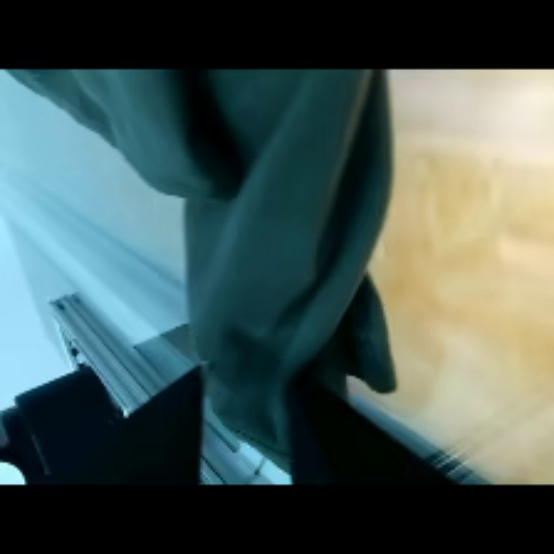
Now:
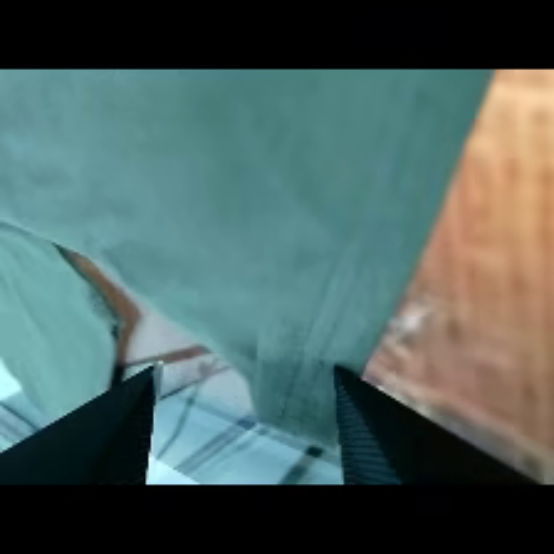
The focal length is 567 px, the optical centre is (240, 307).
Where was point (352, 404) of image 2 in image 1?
on the gripper
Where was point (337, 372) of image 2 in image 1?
on the gripper
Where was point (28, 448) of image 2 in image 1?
on the gripper
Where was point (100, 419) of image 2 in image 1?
on the gripper
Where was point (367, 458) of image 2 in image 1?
on the gripper
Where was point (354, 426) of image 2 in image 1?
on the gripper
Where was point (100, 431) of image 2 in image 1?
on the gripper
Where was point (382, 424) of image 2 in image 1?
on the gripper
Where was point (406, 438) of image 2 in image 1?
on the gripper
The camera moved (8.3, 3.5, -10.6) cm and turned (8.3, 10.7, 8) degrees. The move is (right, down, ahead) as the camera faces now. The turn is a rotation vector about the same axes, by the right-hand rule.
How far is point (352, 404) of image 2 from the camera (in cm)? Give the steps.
Same point in image 1: it moves with the camera, so can't triangulate
Depth ≈ 17.3 cm
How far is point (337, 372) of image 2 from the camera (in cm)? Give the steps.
Same point in image 1: it moves with the camera, so can't triangulate
Depth ≈ 18.7 cm
